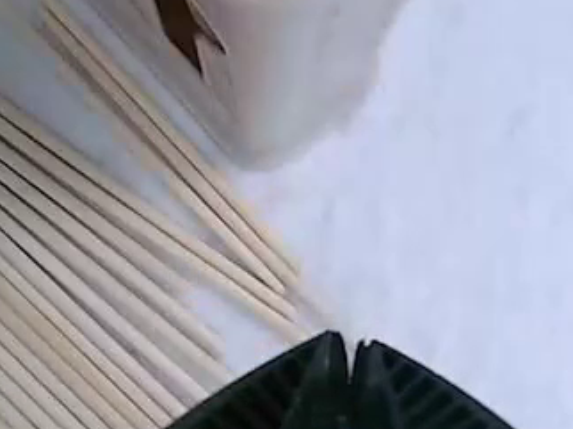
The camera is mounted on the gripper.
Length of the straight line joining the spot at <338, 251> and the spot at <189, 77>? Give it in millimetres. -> Around 86 mm
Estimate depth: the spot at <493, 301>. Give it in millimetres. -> Around 311 mm
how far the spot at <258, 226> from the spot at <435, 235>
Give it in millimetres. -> Around 70 mm
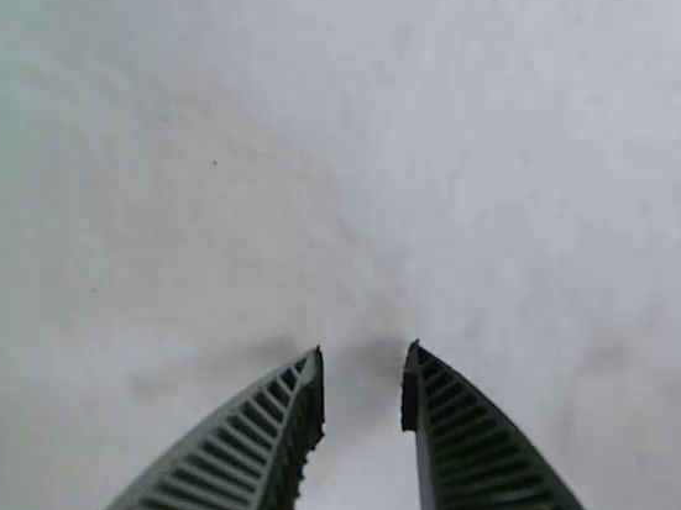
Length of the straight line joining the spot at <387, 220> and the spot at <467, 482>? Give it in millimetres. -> Around 59 mm
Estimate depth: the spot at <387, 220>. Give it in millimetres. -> Around 125 mm
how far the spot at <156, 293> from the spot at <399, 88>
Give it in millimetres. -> Around 71 mm
